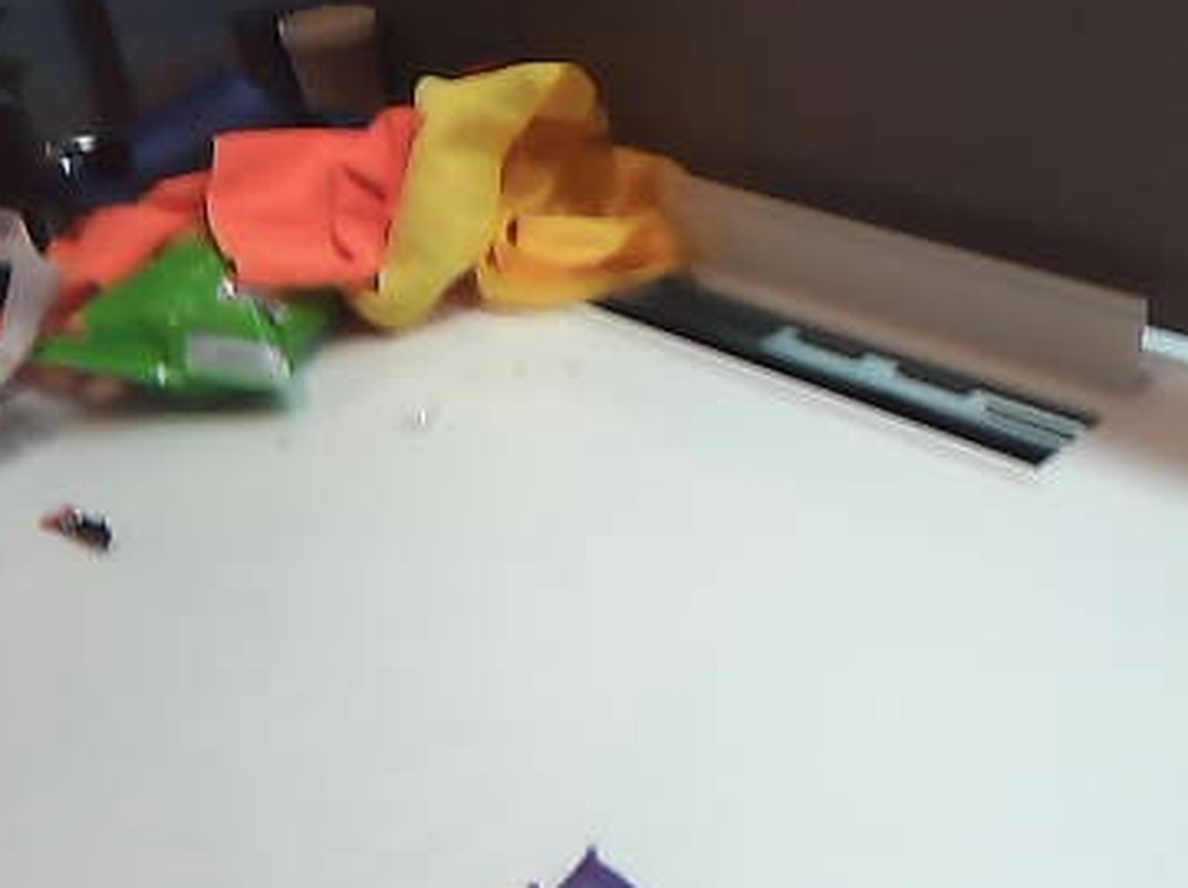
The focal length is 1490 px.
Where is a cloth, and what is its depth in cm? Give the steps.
Position in the image: (304, 202)
Edges: (205, 197), (399, 197)
Apparent size = 399 - 205 = 194 px
Physical size: about 11.1 cm
Distance = focal length * physical size / apparent size = 1490 * 11.1 / 194 = 85.3 cm
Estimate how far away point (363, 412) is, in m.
0.849
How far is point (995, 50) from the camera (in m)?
0.786
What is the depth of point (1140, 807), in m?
0.556
